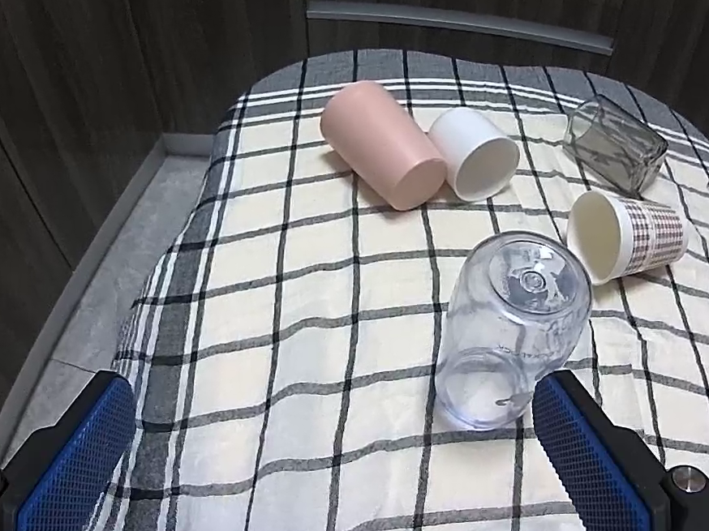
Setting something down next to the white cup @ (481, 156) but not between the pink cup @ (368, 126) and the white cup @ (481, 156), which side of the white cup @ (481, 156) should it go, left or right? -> Right
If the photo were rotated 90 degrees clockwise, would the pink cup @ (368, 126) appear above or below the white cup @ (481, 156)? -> Above
